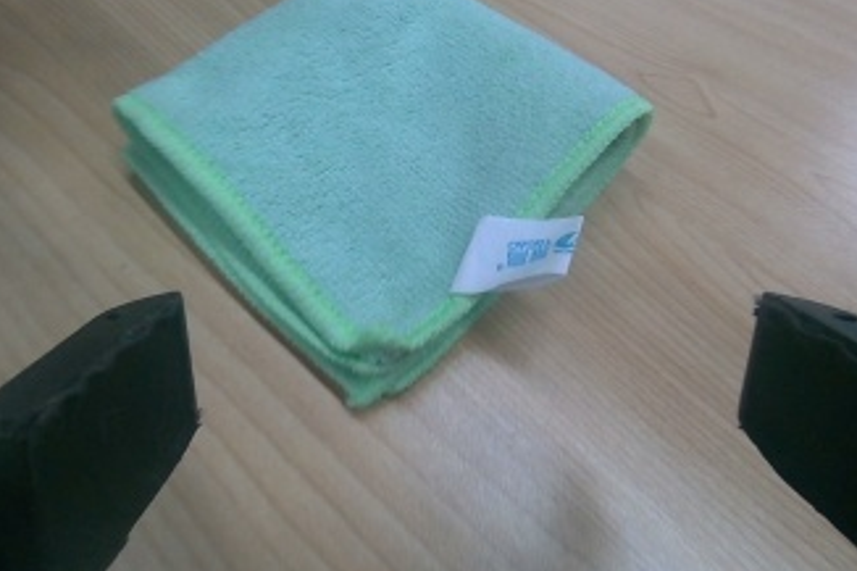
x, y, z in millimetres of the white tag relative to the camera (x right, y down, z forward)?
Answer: (26, -5, 141)
